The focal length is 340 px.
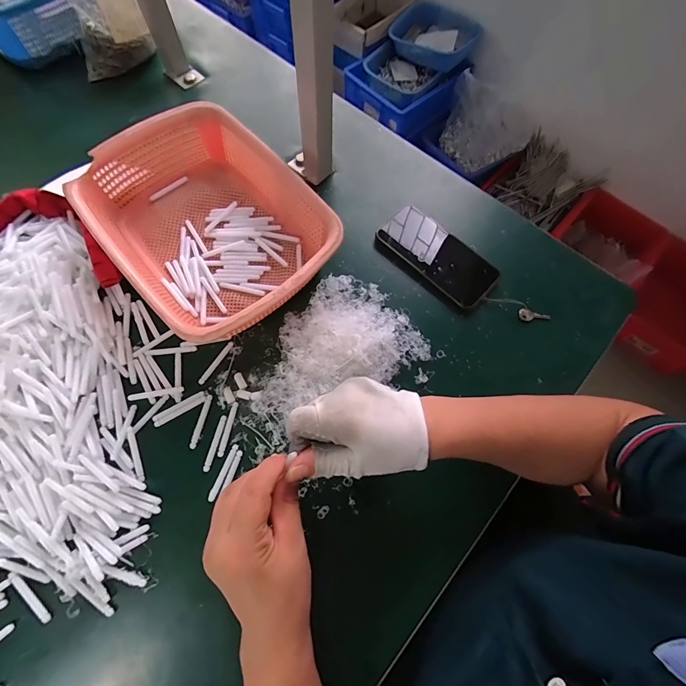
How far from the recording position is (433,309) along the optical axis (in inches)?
16.76

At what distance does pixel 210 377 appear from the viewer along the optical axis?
38.9cm

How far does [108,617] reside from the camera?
12.16 inches

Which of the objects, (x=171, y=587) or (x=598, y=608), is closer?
(x=598, y=608)

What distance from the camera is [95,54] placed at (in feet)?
1.684

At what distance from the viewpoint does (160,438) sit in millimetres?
364

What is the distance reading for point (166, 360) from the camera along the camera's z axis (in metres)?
0.395

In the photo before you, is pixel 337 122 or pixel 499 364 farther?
pixel 337 122

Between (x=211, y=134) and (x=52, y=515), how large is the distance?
0.473 meters

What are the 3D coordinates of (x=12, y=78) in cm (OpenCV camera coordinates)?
(-55.8, -44.7, 56.9)

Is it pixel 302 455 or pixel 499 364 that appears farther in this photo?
pixel 499 364

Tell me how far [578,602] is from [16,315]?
0.577 metres

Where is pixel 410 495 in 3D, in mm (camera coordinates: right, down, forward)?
(80, 182, 403)

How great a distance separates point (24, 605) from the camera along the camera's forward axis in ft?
1.014

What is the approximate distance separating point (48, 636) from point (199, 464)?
0.605ft

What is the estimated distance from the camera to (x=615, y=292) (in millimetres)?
424

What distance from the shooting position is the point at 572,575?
240mm

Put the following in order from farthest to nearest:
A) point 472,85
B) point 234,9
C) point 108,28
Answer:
point 234,9
point 472,85
point 108,28

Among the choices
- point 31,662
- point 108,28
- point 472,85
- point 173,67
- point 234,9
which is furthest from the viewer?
point 234,9

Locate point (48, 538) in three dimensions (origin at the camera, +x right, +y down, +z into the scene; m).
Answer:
(-0.280, 0.186, 0.321)

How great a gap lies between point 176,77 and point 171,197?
0.239 metres

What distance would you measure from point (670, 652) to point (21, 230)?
682 millimetres

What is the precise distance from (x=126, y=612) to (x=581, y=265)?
632 millimetres
